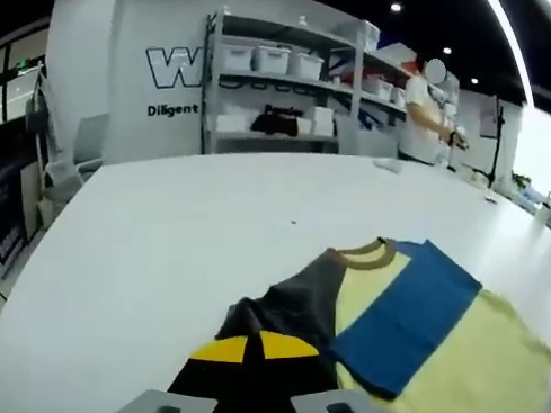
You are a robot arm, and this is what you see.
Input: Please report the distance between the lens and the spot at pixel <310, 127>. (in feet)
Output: 7.8 feet
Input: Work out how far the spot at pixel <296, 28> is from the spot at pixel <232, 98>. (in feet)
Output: 3.4 feet
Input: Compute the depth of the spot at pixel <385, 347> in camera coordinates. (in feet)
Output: 0.6 feet
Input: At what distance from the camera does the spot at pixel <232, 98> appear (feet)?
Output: 7.8 feet
